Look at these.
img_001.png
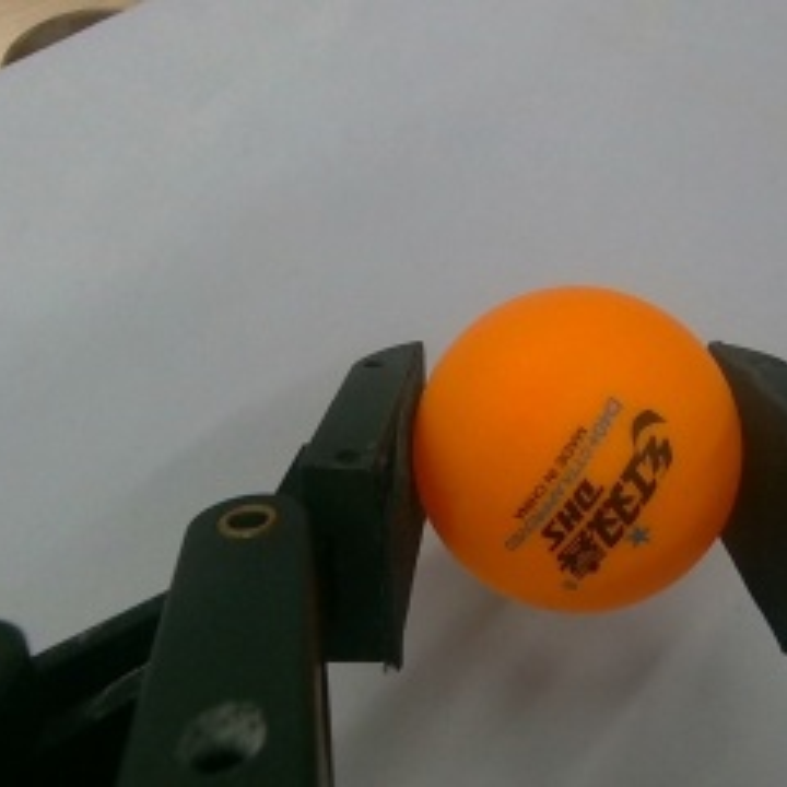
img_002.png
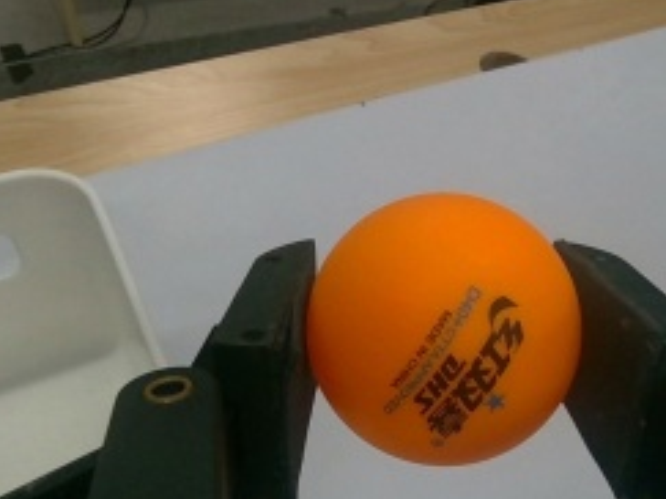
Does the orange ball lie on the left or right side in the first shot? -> right
